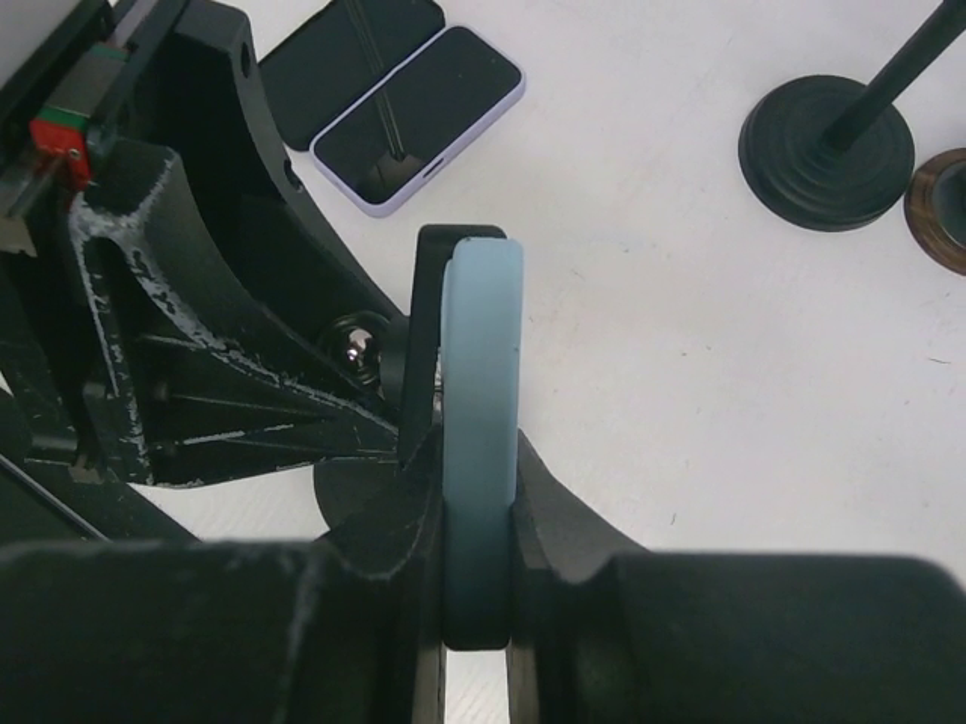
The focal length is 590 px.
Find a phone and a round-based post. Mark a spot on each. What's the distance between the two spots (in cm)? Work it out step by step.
Phone: at (447, 94), depth ≈ 40.4 cm
Round-based post: at (826, 151), depth ≈ 38.4 cm
Offset across the image ≈ 25.5 cm
Depth offset = 40.4 − 38.4 = 2.0 cm
Straight-line distance = √(offset across the image² + depth offset²) = √(25.5² + 2.0²) = 25.6 cm
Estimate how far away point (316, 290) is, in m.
0.187
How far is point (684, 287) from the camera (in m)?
0.382
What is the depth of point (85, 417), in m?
0.144
